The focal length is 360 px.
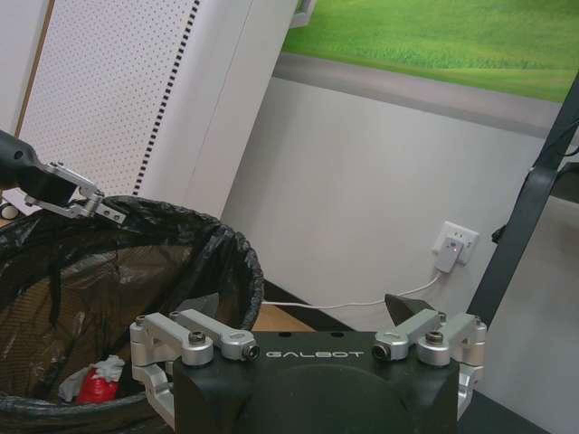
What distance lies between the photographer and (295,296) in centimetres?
107.5

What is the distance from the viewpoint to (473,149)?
87.0 cm

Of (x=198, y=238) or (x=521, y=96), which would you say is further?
(x=521, y=96)

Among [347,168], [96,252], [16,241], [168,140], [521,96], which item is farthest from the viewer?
[347,168]

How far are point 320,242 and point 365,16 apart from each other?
67.3 centimetres

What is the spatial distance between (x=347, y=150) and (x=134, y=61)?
59.1cm

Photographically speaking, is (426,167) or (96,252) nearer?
(96,252)

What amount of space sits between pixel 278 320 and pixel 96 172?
0.607 metres

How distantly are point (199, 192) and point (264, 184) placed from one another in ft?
1.085

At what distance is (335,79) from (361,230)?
460mm

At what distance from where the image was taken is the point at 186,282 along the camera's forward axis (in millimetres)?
365

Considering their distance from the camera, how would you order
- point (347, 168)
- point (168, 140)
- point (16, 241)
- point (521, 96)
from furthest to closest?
point (347, 168) > point (521, 96) > point (168, 140) > point (16, 241)

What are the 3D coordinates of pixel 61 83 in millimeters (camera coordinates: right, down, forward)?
(-564, -347, 883)

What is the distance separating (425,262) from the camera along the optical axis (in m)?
0.908

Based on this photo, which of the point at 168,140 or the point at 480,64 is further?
the point at 480,64

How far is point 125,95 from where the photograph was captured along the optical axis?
0.758 metres

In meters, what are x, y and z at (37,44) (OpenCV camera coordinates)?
(-0.664, -0.475, 0.942)

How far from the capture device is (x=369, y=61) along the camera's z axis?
1.005 m

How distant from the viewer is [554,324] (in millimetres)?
776

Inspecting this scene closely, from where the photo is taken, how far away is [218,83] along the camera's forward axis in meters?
0.771

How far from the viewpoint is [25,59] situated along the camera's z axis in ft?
3.127

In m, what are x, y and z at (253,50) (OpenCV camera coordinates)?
(-0.072, -0.400, 0.822)

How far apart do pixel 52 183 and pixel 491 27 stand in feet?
3.321
